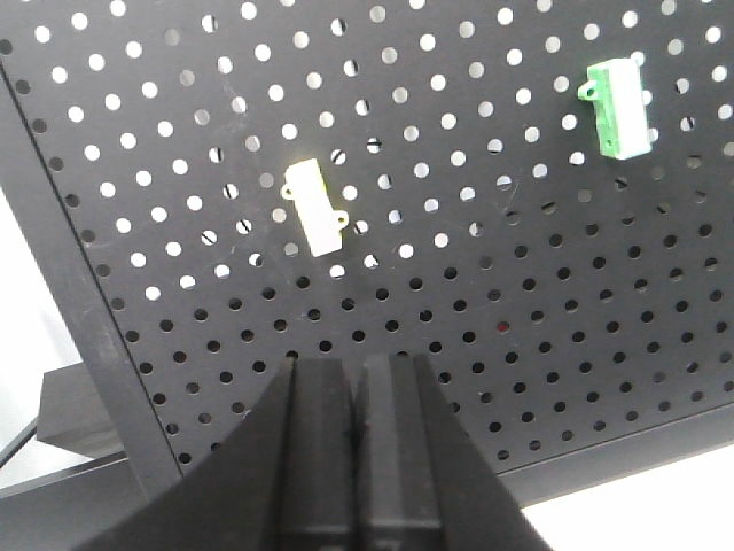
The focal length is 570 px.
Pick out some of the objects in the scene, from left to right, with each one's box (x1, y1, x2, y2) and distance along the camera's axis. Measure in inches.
black perforated metal board: [0, 0, 734, 473]; 9.2 in
pale yellow plastic block: [281, 158, 349, 257]; 8.6 in
green plastic block: [578, 59, 651, 160]; 8.4 in

